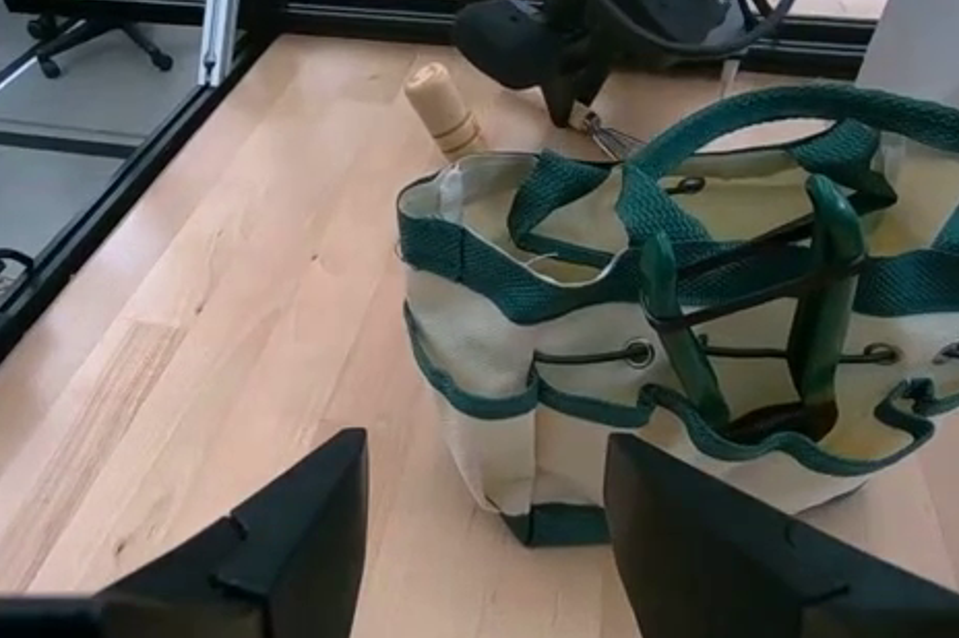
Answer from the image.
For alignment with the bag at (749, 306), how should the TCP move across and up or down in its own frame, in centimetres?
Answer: 7.8 cm to the right and 0.1 cm up
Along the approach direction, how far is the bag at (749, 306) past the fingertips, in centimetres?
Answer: 8.3 cm
